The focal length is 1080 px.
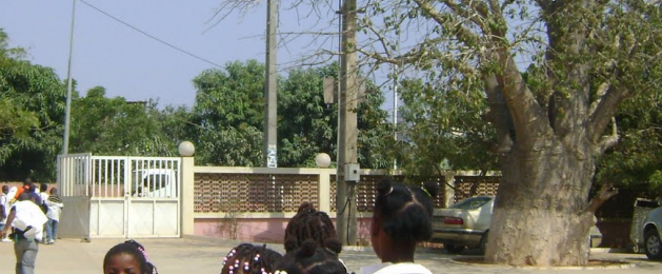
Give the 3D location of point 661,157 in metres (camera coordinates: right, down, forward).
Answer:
(6.24, 0.39, 20.78)

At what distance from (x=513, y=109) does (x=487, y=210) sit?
5.41 meters

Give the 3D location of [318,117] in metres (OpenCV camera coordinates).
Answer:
(-0.48, -0.73, 40.67)

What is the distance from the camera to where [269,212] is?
87.4 ft

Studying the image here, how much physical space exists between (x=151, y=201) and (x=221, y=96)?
733 inches

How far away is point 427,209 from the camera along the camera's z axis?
3.81 meters

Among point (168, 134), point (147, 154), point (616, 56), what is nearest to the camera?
point (616, 56)

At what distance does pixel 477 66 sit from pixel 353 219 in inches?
280

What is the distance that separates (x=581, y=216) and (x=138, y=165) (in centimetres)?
1072

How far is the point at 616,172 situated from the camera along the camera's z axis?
23308 mm

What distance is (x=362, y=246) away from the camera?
2386cm

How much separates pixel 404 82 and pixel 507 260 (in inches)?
154

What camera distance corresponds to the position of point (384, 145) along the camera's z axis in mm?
22613

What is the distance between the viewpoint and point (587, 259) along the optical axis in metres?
19.0

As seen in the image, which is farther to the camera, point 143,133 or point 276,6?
point 143,133

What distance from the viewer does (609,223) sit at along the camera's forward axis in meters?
27.4

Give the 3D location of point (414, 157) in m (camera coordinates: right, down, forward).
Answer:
(1.71, 0.42, 22.38)

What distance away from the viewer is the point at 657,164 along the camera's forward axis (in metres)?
23.2

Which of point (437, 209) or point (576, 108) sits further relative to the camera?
point (437, 209)

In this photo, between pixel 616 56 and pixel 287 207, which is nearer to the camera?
pixel 616 56

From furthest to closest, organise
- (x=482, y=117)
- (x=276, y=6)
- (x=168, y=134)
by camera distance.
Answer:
(x=168, y=134) → (x=276, y=6) → (x=482, y=117)

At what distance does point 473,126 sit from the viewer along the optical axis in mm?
22097

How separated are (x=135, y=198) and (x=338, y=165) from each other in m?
5.37
